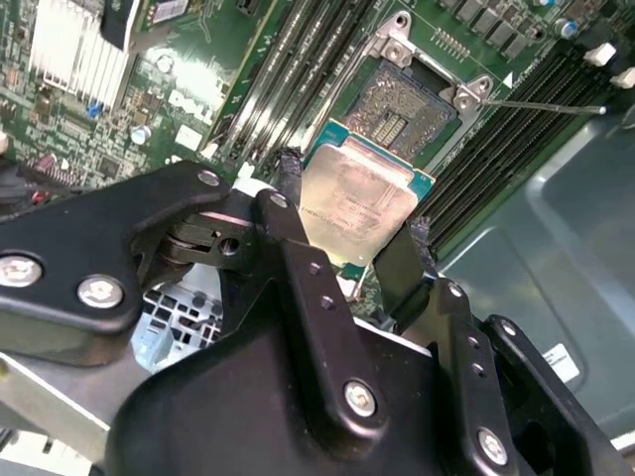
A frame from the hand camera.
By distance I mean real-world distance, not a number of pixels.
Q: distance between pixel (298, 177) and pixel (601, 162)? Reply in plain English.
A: The straight-line distance between pixel (298, 177) and pixel (601, 162) is 7 inches.
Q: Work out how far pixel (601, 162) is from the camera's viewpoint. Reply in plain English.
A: From the lens, pixel (601, 162) is about 8 inches away.
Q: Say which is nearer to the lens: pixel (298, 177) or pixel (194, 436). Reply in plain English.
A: Of pixel (298, 177) and pixel (194, 436), the camera is closer to pixel (194, 436).
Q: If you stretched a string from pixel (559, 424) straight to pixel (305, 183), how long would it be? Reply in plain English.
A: The segment joining pixel (559, 424) and pixel (305, 183) has a length of 4 inches.
